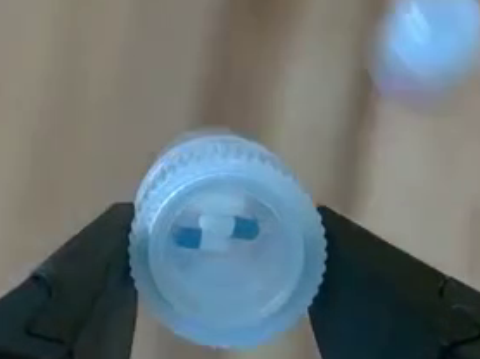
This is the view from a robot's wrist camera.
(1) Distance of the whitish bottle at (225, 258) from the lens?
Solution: Around 8.8 centimetres
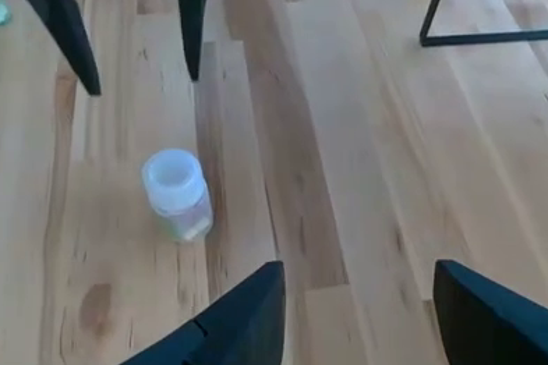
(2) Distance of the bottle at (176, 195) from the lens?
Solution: Around 24.8 centimetres
